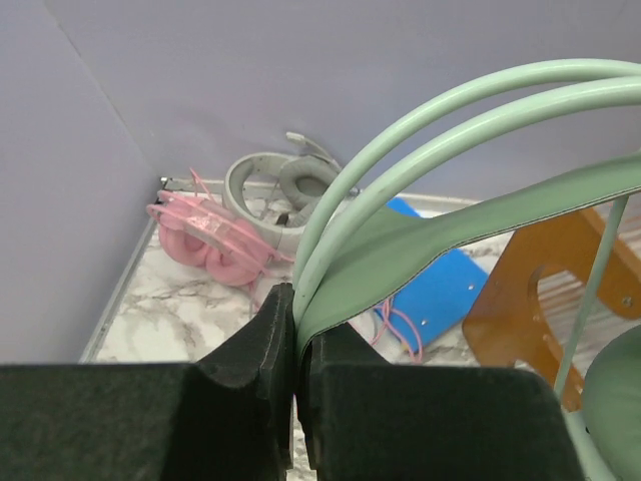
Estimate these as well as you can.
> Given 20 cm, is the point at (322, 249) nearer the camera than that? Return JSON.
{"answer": true}
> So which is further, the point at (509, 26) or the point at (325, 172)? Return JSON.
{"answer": "point at (325, 172)"}
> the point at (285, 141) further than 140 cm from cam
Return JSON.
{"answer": false}
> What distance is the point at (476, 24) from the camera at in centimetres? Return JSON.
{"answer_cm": 42}
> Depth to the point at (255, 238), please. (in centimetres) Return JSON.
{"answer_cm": 47}
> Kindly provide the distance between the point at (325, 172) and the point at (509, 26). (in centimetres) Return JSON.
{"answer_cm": 31}
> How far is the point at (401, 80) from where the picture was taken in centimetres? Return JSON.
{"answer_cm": 49}
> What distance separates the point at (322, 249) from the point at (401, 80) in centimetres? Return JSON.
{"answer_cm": 45}
